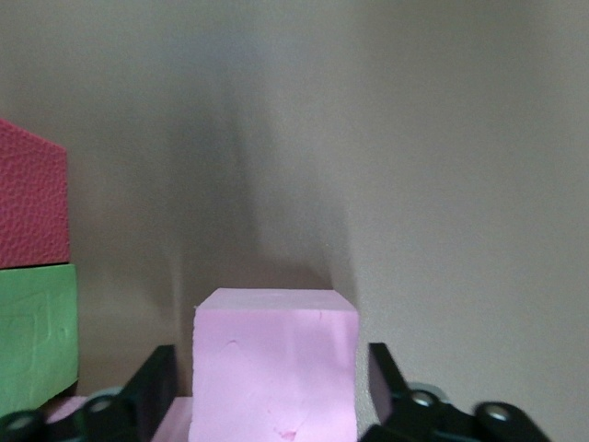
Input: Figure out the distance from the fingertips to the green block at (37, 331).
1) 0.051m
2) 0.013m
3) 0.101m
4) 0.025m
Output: 3) 0.101m
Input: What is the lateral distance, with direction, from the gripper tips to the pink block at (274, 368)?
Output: 0.003m to the right
